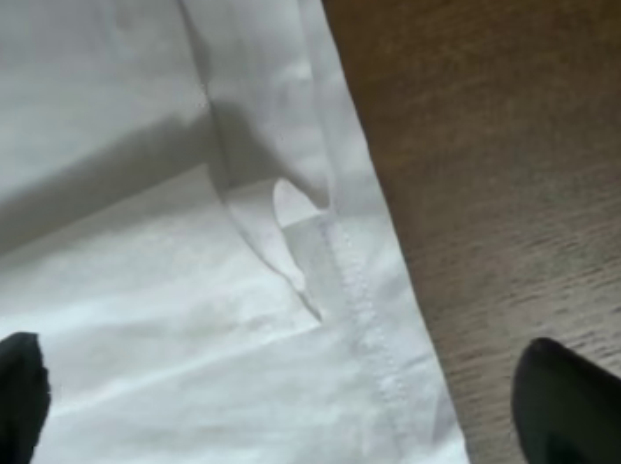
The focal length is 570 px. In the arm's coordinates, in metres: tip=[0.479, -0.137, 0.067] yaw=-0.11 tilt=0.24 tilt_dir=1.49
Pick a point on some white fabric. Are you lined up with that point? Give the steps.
White fabric: at (9, 88)
Going straight down, the gripper lands at: (282, 248)
Gap right in the picture: about -0.078 m
Gap up in the picture: about 0.041 m
Picture right, in the arm's axes = (cos(yaw), sin(yaw)) = (cos(-0.11), sin(-0.11)) = (0.994, -0.110)
Picture up, in the arm's axes = (-sin(yaw), cos(yaw)) = (0.110, 0.994)
Move = gap right * picture right + gap up * picture up = -0.078 * (0.994, -0.110) + 0.041 * (0.110, 0.994) = (-0.073, 0.049) m
Goal = tip + move = (0.479, -0.137) + (-0.073, 0.049) = (0.406, -0.088) m
Distance to move = sqrt((-0.073)^2 + 0.049^2) = 0.088 m
Lined up (within 0.02 m)? 0.088 >= 0.02, so no
